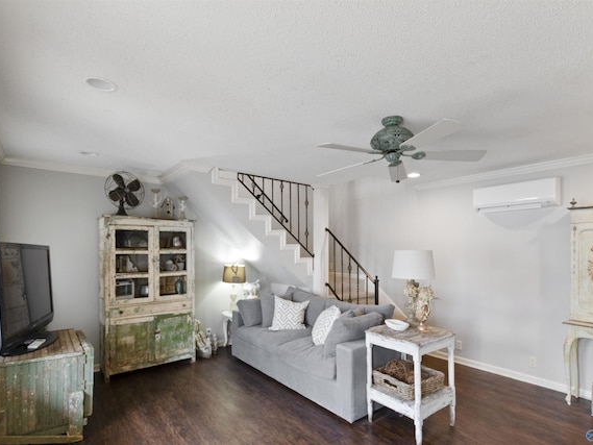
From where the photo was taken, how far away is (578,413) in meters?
3.16

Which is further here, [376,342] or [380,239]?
[380,239]

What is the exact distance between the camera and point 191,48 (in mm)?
1619

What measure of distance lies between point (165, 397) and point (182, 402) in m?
0.24

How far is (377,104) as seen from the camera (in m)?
2.24

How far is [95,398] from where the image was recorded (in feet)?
11.3

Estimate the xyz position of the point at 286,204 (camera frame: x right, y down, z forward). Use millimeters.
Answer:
(-184, -313, 6116)

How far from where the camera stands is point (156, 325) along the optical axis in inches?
166

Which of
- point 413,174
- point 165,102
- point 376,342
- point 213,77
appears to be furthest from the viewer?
point 413,174

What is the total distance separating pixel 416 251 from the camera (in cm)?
308

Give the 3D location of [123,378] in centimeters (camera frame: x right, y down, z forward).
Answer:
(-197, 178, 394)

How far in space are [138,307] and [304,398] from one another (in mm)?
2193

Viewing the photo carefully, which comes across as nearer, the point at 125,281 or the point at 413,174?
the point at 413,174

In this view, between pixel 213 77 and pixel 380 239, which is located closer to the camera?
pixel 213 77

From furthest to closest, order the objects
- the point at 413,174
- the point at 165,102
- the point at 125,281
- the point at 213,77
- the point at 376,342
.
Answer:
the point at 125,281
the point at 413,174
the point at 376,342
the point at 165,102
the point at 213,77

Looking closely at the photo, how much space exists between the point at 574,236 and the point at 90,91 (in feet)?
14.0

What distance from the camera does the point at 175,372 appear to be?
412cm

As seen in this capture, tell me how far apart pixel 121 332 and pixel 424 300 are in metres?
3.33

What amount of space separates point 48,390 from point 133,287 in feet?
5.31

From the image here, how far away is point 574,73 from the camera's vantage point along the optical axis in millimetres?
1835

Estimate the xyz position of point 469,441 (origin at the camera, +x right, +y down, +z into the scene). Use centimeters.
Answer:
(135, 170, 270)

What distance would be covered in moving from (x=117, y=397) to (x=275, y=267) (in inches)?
92.6

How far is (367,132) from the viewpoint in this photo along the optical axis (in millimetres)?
2798
